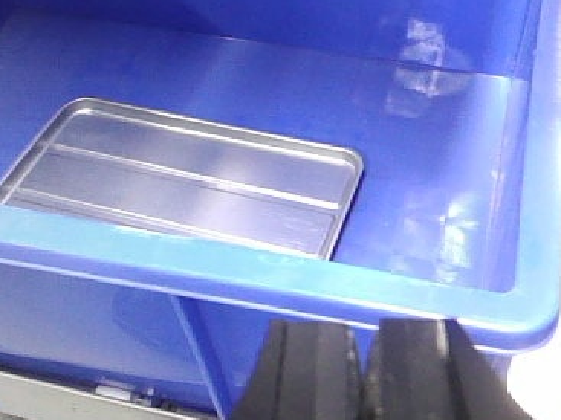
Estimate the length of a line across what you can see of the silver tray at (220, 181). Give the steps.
True size ≈ 23.5 cm
Opposite edges: (30, 148), (349, 204)
Size in pixels = sqrt((349 - 30)^2 + (204 - 148)^2) = 324 px
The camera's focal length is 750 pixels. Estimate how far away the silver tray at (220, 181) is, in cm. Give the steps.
Distance from the camera = focal length * true size / size in pixels = 750 * 23.5 / 324 = 54.4 cm
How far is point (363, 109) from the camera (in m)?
0.566
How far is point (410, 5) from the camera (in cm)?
56.4
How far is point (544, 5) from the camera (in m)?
0.385
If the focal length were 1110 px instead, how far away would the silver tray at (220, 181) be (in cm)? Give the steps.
Distance from the camera = focal length * true size / size in pixels = 1110 * 23.5 / 324 = 80.5 cm
